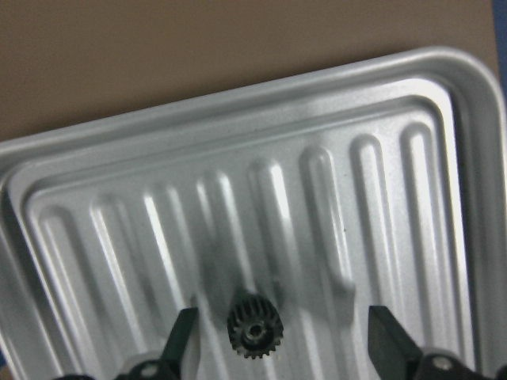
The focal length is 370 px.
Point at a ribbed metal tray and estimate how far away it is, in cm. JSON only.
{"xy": [303, 190], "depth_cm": 14.6}
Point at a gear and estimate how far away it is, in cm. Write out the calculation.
Pixel: (254, 324)
Edge pixels: (242, 299), (264, 353)
Apparent size = √((264 − 242)² + (353 − 299)²) = 58 px
True size ≈ 2.3 cm
Distance from the camera = focal length × true size ÷ apparent size = 370 × 2.3 ÷ 58 = 14.7 cm
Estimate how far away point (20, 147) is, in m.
0.128
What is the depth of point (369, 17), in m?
0.136
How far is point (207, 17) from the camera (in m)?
0.131
